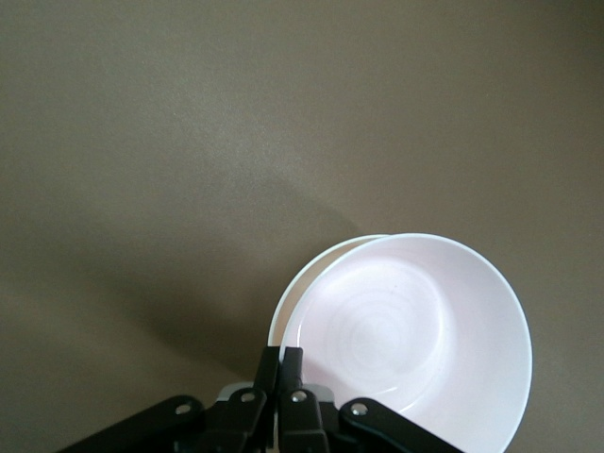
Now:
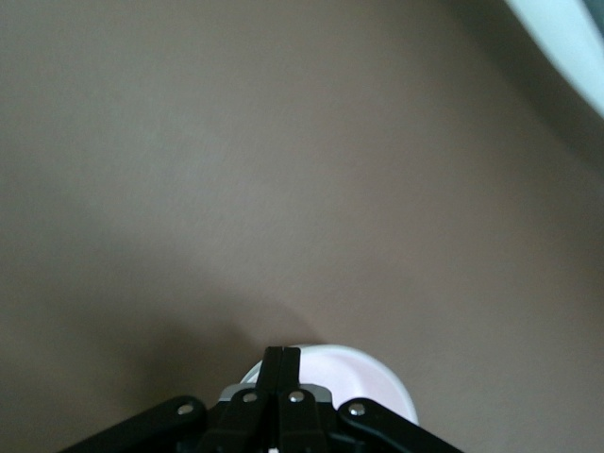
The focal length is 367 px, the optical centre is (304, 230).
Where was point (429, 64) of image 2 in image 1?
out of view
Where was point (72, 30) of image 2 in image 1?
out of view
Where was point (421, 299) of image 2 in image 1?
[486, 185]
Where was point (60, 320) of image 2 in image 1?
[108, 211]
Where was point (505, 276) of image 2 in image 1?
[581, 159]
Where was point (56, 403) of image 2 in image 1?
[114, 295]
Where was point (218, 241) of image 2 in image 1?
[263, 123]
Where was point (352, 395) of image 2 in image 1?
[418, 282]
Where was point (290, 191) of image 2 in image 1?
[337, 66]
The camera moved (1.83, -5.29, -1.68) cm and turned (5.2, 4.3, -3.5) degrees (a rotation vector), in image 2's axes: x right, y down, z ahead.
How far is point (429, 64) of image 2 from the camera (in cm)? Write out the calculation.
In image 1: out of view, so can't triangulate
Depth ≈ 28.4 cm
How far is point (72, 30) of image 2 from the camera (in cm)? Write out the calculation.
In image 1: out of view, so can't triangulate
Depth ≈ 21.9 cm
